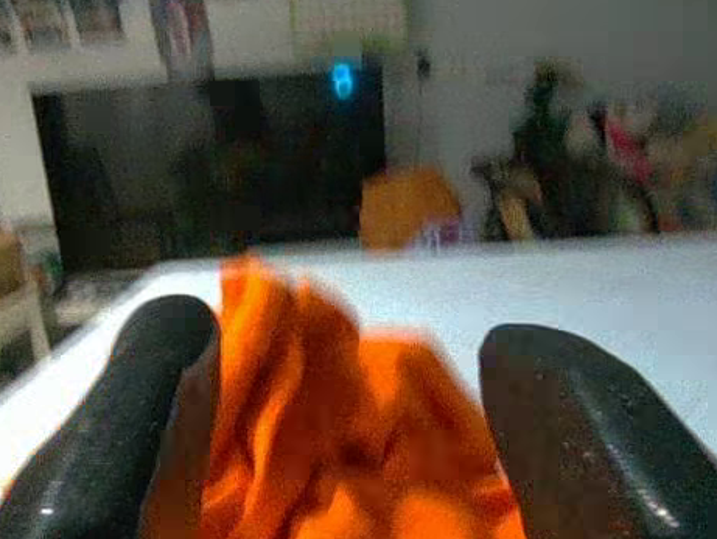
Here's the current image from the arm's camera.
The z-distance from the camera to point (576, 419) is 72 mm.
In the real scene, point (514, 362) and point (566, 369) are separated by 13 mm, point to point.
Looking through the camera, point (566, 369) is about 77 mm away.
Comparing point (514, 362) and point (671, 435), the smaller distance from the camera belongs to point (671, 435).
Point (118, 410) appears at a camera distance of 64 mm.
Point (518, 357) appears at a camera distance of 88 mm.
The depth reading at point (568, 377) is 75 mm.
